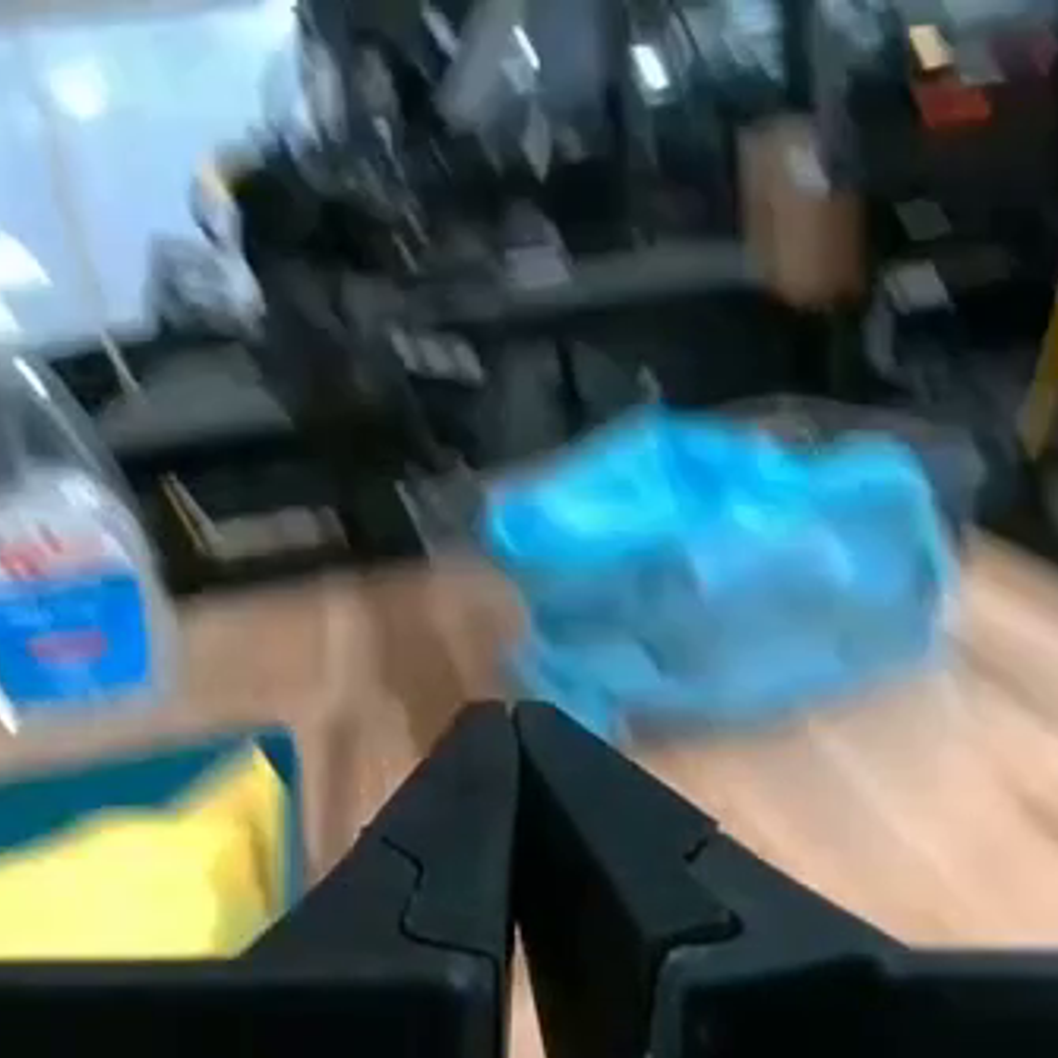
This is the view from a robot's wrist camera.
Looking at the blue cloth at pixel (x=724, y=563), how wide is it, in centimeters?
19.7cm

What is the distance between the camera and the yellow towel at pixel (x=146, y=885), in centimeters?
32.2cm

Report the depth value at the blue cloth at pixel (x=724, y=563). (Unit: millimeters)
443mm

